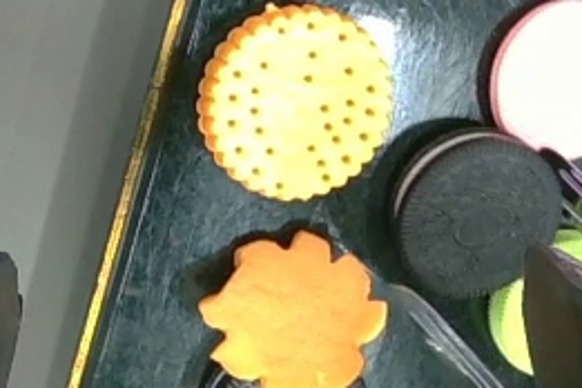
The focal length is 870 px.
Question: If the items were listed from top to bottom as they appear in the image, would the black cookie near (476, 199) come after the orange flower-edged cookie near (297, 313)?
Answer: No

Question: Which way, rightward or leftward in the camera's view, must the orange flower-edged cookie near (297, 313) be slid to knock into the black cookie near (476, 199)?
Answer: Rightward

